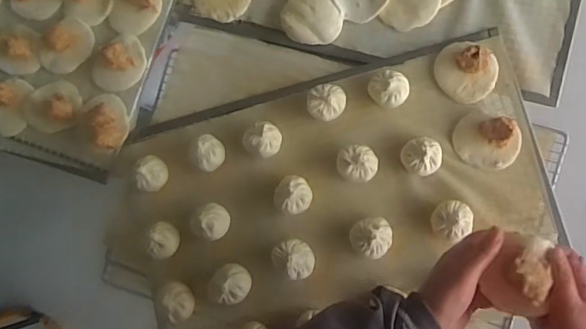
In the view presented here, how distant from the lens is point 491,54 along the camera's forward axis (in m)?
0.698

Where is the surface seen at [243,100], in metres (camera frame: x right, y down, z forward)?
(-0.078, -0.102, 0.778)

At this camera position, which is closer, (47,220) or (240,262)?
(240,262)

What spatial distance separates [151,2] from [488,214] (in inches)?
24.20

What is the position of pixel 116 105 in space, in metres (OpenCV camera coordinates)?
(-0.278, -0.094, 0.775)

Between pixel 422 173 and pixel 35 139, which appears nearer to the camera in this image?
pixel 422 173

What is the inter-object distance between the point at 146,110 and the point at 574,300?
655mm

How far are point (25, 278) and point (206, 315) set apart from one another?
1463mm

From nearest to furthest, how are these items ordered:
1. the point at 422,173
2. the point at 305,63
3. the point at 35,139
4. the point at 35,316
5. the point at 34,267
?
the point at 422,173
the point at 305,63
the point at 35,139
the point at 35,316
the point at 34,267

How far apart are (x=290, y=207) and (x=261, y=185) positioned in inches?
2.60

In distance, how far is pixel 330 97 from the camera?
2.328 feet

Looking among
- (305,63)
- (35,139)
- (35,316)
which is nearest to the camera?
(305,63)

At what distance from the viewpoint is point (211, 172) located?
0.736 meters

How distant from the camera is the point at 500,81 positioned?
0.701 metres

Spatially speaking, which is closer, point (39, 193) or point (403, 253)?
point (403, 253)

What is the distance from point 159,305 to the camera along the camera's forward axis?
719 mm

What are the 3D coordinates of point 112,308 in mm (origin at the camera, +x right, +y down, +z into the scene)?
(-653, 523, 1779)

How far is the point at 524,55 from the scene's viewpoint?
2.330ft

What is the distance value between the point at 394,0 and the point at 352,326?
510 millimetres

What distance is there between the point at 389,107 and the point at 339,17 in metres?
0.168

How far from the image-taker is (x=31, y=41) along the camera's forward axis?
83.9 cm

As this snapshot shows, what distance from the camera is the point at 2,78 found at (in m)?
0.875

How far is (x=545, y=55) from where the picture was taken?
70.7cm
